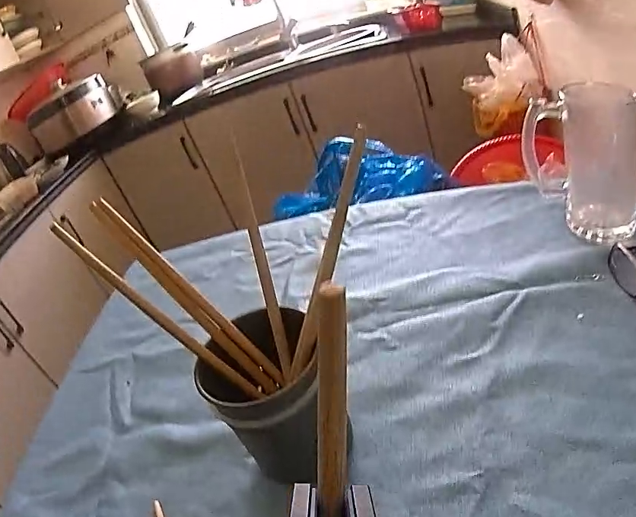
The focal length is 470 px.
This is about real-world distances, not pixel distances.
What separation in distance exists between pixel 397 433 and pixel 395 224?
282 millimetres

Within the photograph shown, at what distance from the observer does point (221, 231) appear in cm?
170.3

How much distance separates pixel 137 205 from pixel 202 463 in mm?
1492

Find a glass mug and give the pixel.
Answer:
(599, 163)

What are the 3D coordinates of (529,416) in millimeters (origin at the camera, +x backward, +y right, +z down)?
(-286, 147, 102)

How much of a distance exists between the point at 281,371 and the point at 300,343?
0.147ft

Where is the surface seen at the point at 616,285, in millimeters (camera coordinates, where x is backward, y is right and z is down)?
(-360, 267, 9)

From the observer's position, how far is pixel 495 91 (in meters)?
1.075

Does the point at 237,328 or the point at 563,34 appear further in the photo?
the point at 563,34

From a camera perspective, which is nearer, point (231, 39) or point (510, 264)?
point (510, 264)

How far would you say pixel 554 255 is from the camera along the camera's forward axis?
0.414 metres

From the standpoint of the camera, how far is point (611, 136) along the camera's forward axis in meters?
0.358

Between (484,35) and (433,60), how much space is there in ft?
0.573

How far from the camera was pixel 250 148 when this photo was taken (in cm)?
150.1

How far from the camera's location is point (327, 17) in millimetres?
1758

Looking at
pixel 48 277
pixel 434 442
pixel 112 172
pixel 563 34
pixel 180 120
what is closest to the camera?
pixel 434 442

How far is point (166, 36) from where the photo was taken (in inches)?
73.39

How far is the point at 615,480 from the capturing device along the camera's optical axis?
0.224 meters
